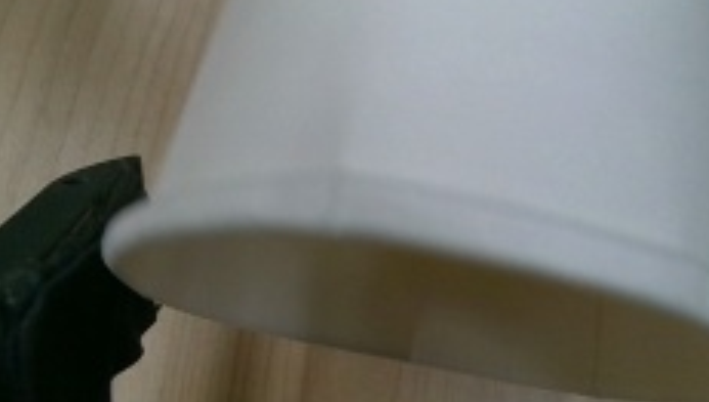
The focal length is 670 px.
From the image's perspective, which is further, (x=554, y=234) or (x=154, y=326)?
(x=154, y=326)

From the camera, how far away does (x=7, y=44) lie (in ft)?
0.530

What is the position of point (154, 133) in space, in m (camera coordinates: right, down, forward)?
(-0.049, -0.016, 0.162)

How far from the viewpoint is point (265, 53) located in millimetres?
63

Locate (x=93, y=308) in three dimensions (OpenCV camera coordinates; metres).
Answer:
(-0.030, 0.012, 0.077)

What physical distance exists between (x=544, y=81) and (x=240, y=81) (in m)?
0.028

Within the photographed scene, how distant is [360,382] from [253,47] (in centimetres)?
10.7

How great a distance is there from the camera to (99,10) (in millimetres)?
168

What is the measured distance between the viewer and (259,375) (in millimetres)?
151

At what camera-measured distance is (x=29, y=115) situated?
158 mm

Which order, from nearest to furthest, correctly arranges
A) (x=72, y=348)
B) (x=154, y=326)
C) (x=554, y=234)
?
(x=554, y=234) → (x=72, y=348) → (x=154, y=326)

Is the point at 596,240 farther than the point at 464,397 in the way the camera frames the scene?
No

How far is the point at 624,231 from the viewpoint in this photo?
5.3 centimetres

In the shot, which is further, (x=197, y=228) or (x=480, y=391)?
(x=480, y=391)

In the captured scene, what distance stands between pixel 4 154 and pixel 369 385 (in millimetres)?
101

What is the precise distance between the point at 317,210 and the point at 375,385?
0.111 metres

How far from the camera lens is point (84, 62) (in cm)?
16.4

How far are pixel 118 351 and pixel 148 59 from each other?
102 millimetres

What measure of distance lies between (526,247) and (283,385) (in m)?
0.111

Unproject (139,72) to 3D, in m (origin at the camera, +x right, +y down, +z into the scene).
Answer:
(-0.054, -0.032, 0.165)

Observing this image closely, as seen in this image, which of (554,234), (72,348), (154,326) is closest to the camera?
(554,234)

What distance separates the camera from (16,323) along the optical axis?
0.215 ft

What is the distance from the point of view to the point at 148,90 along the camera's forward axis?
0.164m
